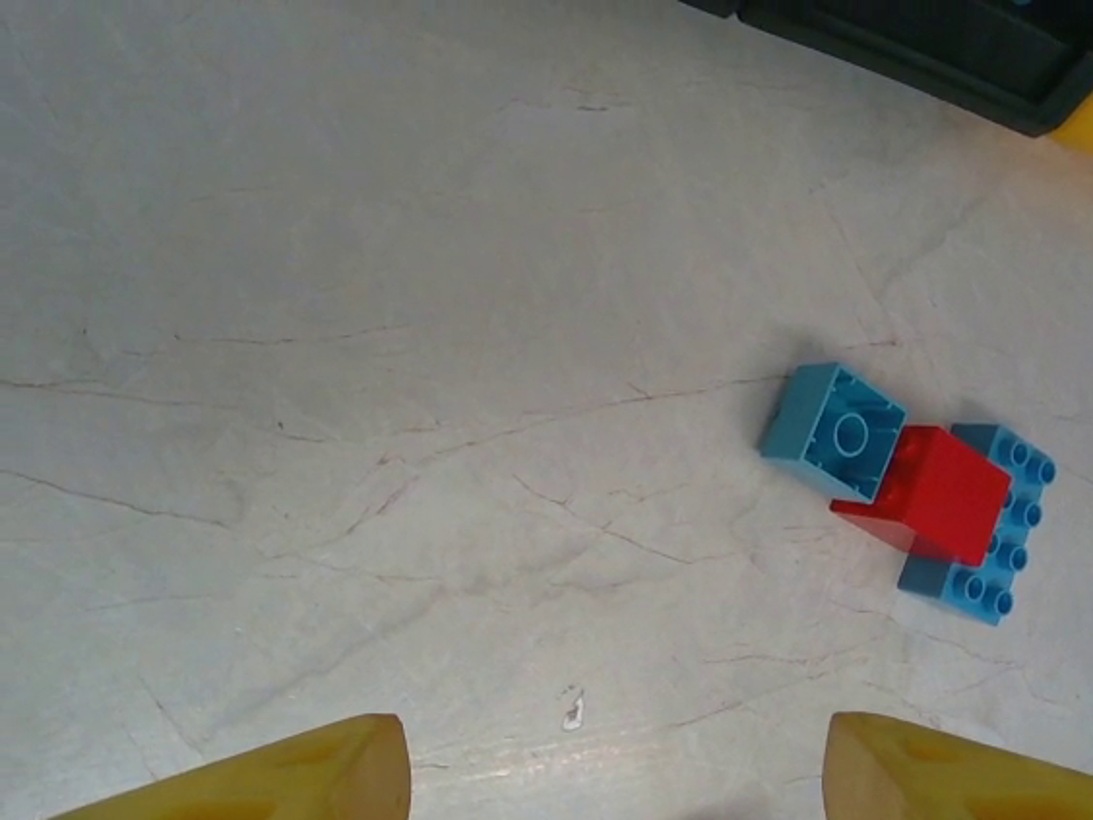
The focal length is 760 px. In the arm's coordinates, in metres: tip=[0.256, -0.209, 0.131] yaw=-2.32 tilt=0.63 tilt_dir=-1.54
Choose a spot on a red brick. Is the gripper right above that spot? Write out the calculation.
Red brick: at (931, 491)
Spot straight below the gripper: (406, 598)
Offset right in the picture ~ 0.147 m
Offset up in the picture ~ 0.024 m
Picture right, in the arm's axes = (cos(yaw), sin(yaw)) = (cos(-2.32), sin(-2.32)) = (-0.681, -0.732)
Picture up, in the arm's axes = (-sin(yaw), cos(yaw)) = (0.732, -0.681)
Move = offset right * picture right + offset up * picture up = 0.147 * (-0.681, -0.732) + 0.024 * (0.732, -0.681) = (-0.083, -0.124) m
Target = tip + move = (0.256, -0.209) + (-0.083, -0.124) = (0.173, -0.333) m
Distance to move = sqrt((-0.083)**2 + (-0.124)**2) = 0.149 m
Lined up (within 0.02 m)? 0.149 >= 0.02, so no
